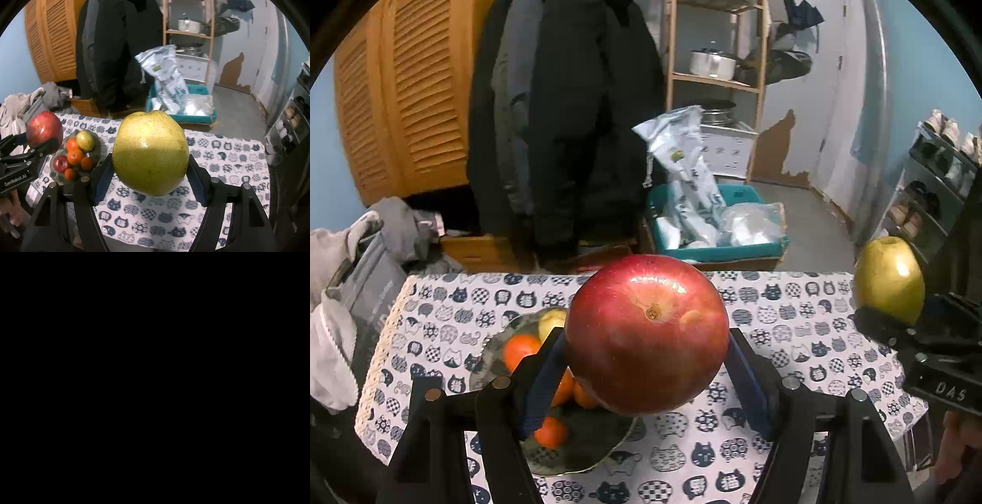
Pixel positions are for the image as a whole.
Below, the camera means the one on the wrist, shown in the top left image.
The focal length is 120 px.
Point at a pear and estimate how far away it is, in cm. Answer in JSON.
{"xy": [150, 153], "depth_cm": 7.9}
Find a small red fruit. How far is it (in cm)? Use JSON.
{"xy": [60, 163], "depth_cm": 32.1}
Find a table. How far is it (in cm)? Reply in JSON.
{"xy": [222, 161], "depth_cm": 36.0}
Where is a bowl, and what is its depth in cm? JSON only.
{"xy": [96, 153], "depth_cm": 40.7}
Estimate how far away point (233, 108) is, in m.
1.113
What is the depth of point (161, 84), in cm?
55.5
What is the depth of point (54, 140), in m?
0.130
